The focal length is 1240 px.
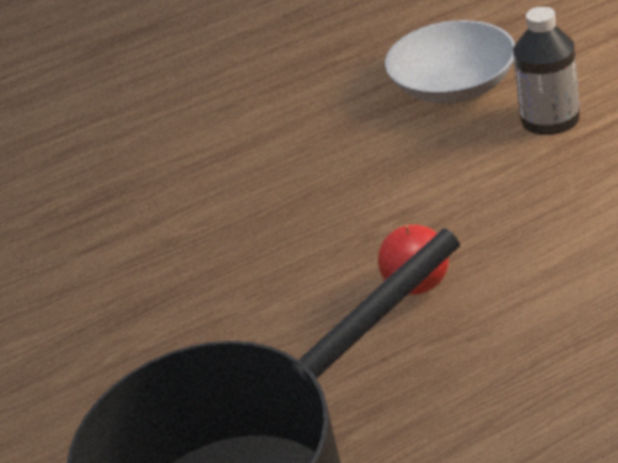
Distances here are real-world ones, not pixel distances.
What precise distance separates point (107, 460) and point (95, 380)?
180mm

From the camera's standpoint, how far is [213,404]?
107.0cm

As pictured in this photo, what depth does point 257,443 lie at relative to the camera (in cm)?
108.5

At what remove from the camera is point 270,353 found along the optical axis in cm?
101.3

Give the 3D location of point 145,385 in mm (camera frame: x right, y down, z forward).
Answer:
(-133, 125, 1033)

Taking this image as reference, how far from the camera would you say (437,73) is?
4.855 ft

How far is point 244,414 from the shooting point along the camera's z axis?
1076 mm

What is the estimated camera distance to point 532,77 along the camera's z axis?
1.306 metres

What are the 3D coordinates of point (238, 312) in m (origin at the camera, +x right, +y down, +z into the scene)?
(-0.068, 0.079, 1.227)

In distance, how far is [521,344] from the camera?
3.661 feet

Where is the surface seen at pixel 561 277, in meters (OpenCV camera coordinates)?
(0.241, 0.044, 1.172)

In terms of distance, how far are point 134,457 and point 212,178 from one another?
1.426ft

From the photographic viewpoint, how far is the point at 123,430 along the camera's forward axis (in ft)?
3.392

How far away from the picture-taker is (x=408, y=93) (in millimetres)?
1417

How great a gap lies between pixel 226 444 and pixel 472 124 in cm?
49.9

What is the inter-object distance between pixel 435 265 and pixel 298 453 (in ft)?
0.658
